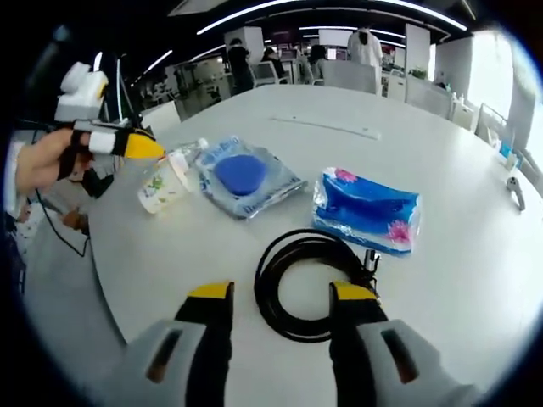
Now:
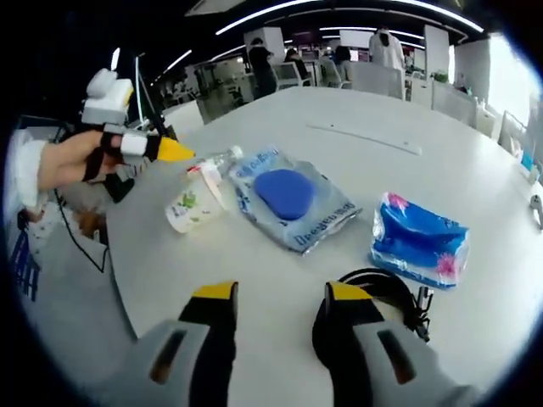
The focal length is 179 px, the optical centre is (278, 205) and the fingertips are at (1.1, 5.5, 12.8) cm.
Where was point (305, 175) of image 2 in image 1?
[260, 159]
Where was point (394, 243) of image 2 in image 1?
[338, 211]
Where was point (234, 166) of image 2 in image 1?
[200, 155]
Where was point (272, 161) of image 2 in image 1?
[233, 149]
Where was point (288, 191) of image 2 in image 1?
[243, 171]
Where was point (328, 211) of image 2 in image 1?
[276, 186]
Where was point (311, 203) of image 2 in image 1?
[263, 181]
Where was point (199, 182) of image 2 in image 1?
[167, 168]
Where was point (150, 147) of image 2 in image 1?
[118, 145]
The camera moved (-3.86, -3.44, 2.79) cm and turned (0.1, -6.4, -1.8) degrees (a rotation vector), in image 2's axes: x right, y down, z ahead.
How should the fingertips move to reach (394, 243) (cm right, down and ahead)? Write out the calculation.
In image 1: (338, 211)
Lens distortion: too large to triangulate
Depth ≈ 17.4 cm
Right of the camera ≈ 13.5 cm
Down from the camera ≈ 4.4 cm
Offset = (right, down, depth) − fingertips = (13.5, 4.4, 17.4) − (1.1, 5.5, 12.8) = (12.4, -1.1, 4.6) cm
Between the fingers? no
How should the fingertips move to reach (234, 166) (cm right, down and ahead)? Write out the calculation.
In image 1: (200, 155)
Lens distortion: too large to triangulate
Depth ≈ 31.8 cm
Right of the camera ≈ -8.2 cm
Down from the camera ≈ -7.3 cm
Offset = (right, down, depth) − fingertips = (-8.2, -7.3, 31.8) − (1.1, 5.5, 12.8) = (-9.3, -12.8, 19.0) cm
Between the fingers? no
